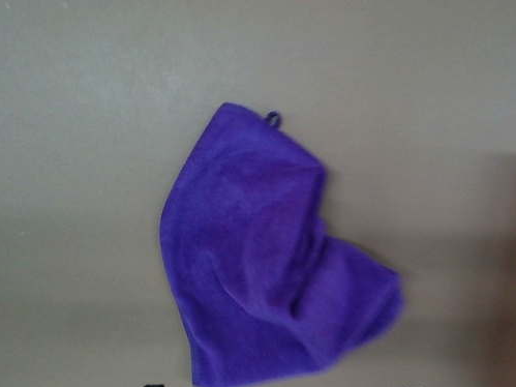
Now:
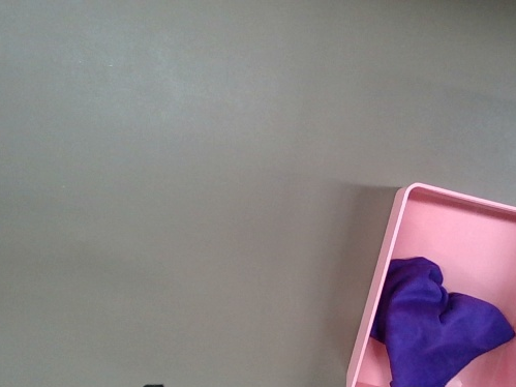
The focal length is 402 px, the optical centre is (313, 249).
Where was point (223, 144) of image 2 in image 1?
[285, 117]
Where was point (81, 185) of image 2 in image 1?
[50, 227]
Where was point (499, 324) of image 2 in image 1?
out of view
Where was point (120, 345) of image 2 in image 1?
out of view
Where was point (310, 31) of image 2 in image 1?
out of view
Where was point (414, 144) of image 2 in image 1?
out of view
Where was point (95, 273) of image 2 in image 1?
[99, 366]
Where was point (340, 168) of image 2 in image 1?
[495, 130]
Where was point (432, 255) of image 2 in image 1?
out of view
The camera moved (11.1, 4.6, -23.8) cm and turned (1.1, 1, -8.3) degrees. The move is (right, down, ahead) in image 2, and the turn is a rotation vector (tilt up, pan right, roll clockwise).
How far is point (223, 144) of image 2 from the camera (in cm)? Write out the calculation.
Same point in image 1: (285, 117)
Lens distortion: small
Corrected for the turn = (285, 117) rotated by (-1.1, -1, 8.3) degrees = (297, 122)
Parallax in x = 297 - 223 = 74 px
Pixels from centre = 297 - 313 = -16 px
Depth = (focal length × move right - pixels from centre × move ahead) / parallax = (402 × 11.1 - (-16) × (-23.8)) / 74 = (4462.2 - 380.8) / 74 = 4081.4 / 74 = 55.2 cm
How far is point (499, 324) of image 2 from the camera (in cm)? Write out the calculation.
Same point in image 1: out of view, so can't triangulate
Depth by eye ≈ 56.9 cm
